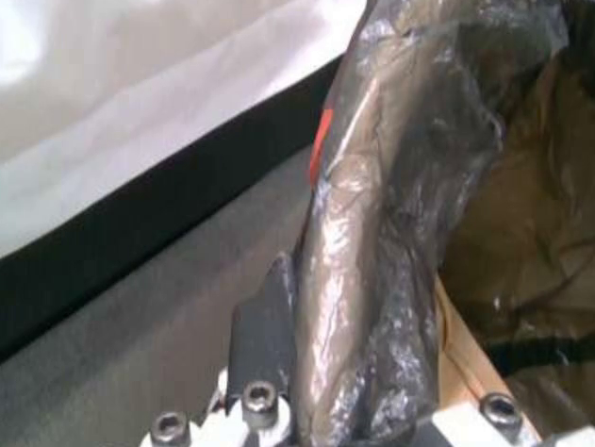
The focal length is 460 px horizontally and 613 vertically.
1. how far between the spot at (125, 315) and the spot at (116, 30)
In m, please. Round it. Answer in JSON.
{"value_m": 0.21}
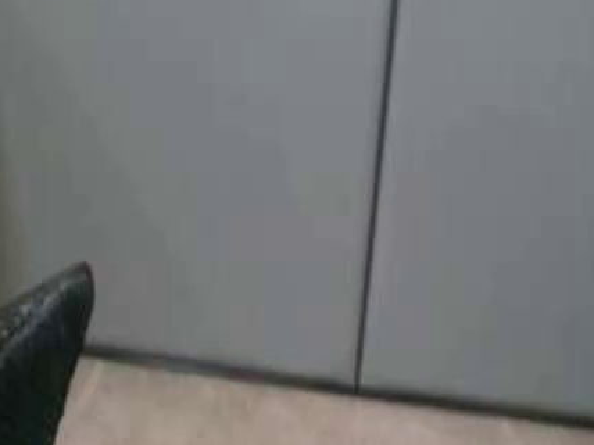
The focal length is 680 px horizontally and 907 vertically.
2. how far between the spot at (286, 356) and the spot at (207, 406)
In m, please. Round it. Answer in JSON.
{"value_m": 0.14}
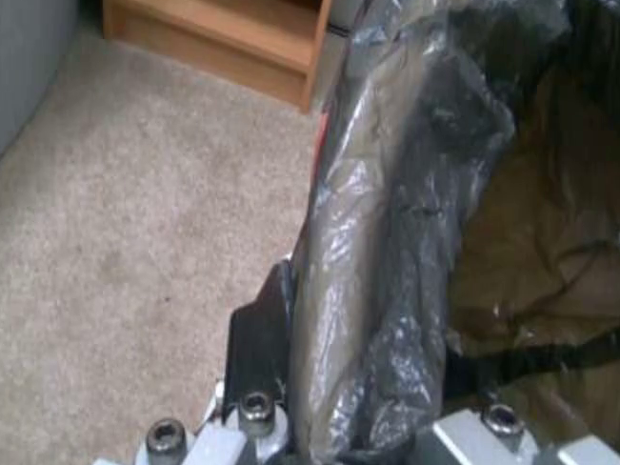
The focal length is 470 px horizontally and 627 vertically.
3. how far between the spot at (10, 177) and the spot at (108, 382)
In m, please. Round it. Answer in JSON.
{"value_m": 0.28}
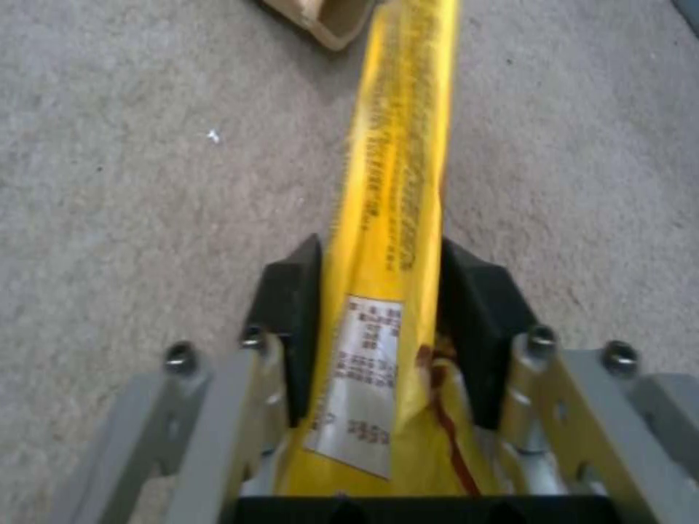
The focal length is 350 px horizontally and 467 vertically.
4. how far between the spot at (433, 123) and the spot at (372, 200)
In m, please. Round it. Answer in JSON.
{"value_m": 0.03}
